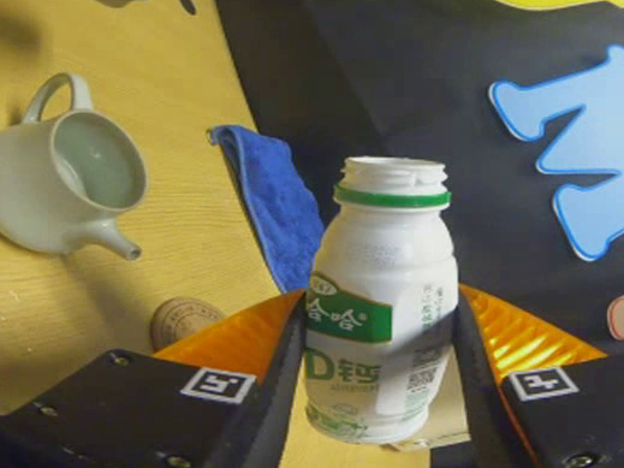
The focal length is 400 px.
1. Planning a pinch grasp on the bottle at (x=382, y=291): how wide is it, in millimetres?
approx. 51 millimetres
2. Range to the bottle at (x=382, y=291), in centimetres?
approx. 11.5 centimetres
